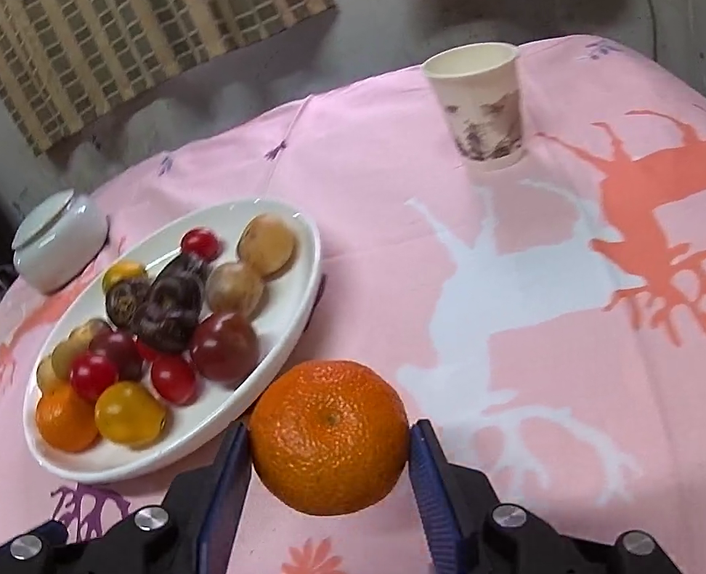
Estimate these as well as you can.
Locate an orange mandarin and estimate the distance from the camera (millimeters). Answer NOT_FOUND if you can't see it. 330,436, 108 millimetres
